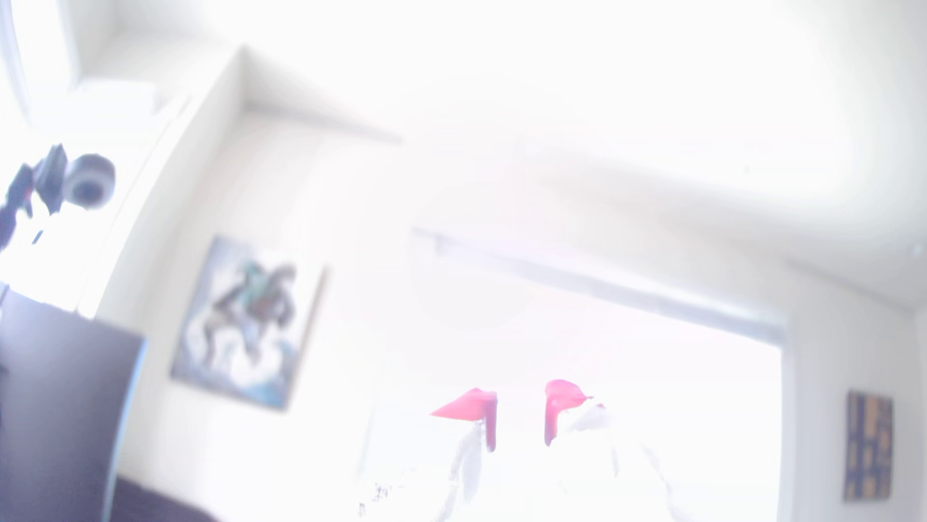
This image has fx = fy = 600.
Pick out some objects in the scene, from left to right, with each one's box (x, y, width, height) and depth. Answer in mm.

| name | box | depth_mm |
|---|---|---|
| colorful painting | [171, 237, 150, 171] | 1124 |
| colorful painting | [844, 391, 49, 110] | 1323 |

